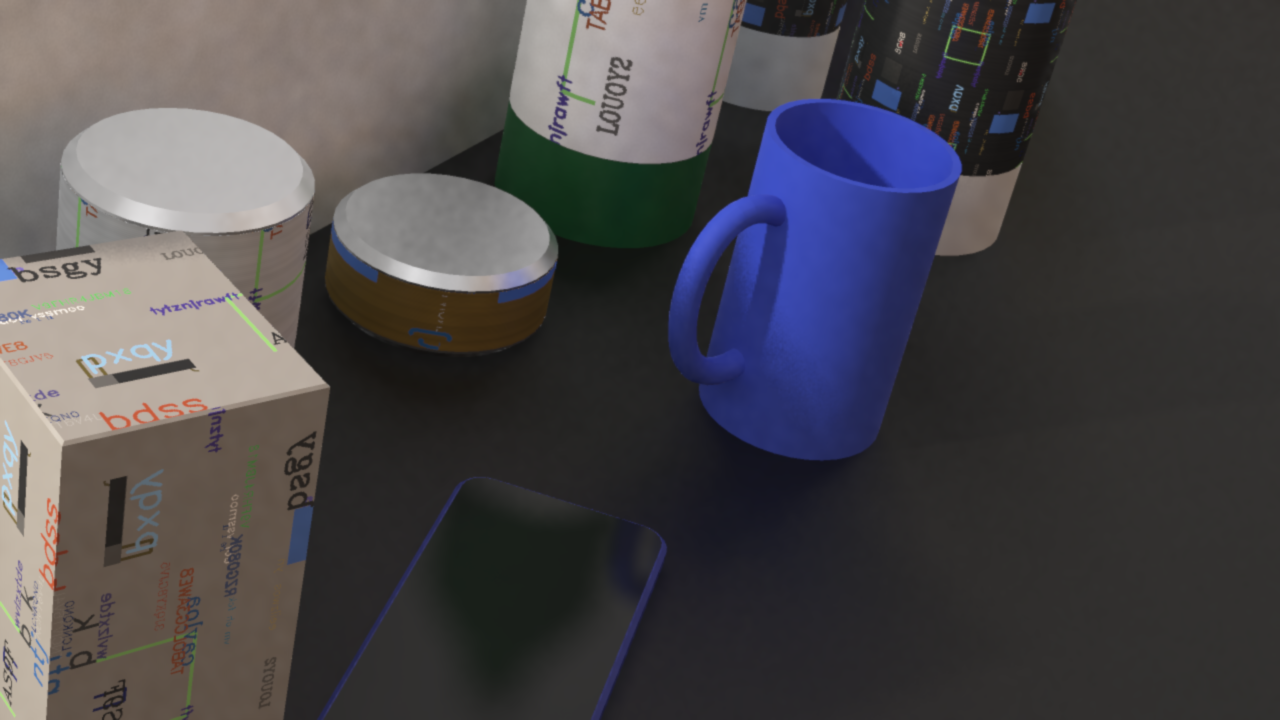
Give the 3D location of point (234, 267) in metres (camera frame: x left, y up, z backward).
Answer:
(0.117, 0.027, -0.577)

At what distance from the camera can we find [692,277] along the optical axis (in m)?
0.68

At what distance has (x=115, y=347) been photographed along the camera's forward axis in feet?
1.56

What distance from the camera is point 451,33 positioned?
0.83m

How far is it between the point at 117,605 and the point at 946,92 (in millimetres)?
479

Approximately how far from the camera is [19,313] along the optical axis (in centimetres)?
48.1

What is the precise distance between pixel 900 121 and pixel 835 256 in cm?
7.1

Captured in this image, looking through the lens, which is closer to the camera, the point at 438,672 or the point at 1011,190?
the point at 438,672

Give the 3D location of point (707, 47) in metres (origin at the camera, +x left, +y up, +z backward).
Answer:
(-0.027, 0.125, -0.796)

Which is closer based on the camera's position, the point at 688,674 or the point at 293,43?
the point at 688,674

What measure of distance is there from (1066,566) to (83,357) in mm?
371

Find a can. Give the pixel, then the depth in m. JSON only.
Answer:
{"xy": [440, 265], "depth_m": 0.721}

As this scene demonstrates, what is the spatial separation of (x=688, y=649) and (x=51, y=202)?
0.811 feet

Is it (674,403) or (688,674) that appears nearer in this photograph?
(688,674)

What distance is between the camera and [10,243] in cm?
62.8

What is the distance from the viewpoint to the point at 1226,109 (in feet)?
3.64

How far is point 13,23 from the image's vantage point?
58.7cm

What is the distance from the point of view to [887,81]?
2.807ft
